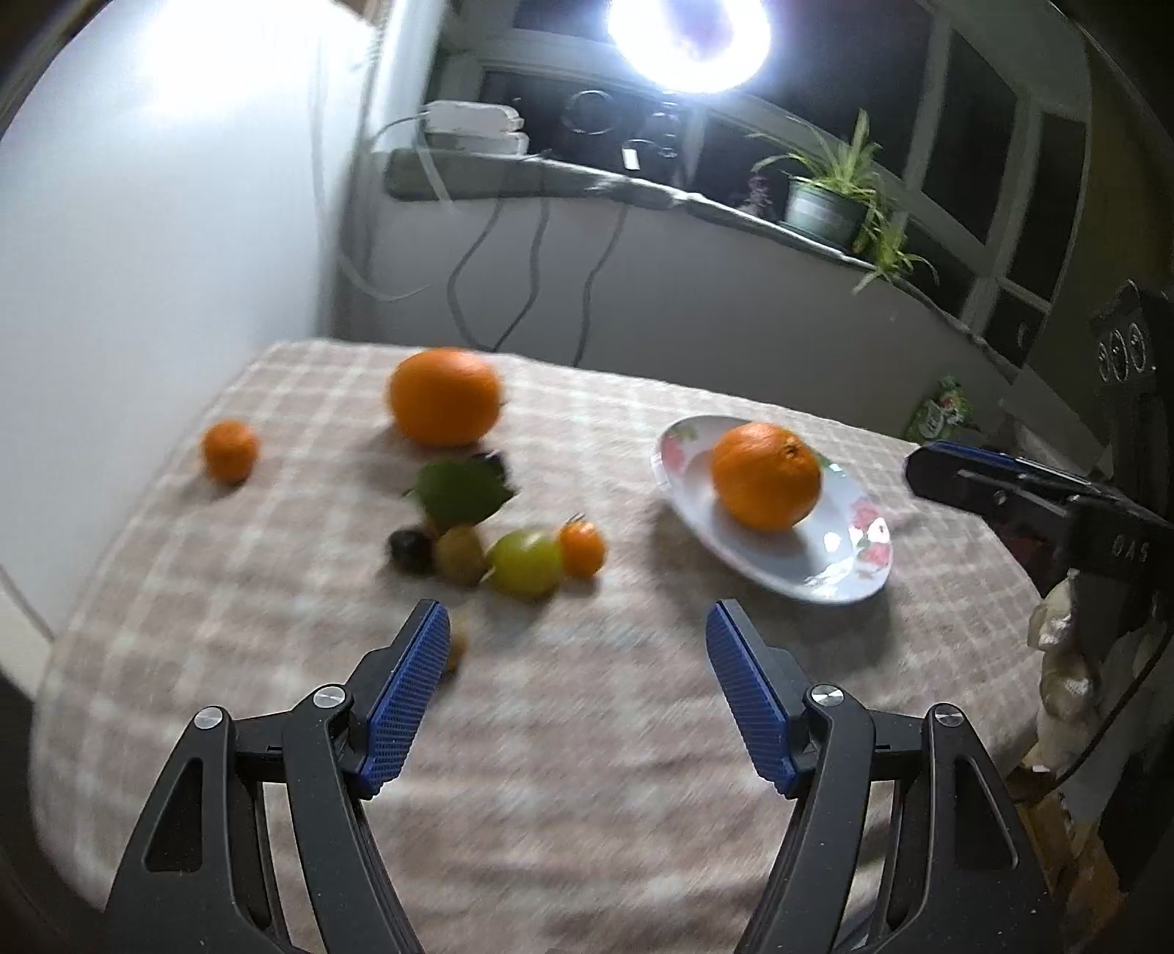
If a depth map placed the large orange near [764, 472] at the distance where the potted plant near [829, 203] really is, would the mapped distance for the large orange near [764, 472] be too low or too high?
too high
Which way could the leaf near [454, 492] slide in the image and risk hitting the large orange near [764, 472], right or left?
right
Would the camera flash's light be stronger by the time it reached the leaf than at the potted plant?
yes
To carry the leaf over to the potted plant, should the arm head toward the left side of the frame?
no
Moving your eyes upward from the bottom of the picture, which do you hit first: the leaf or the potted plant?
the leaf
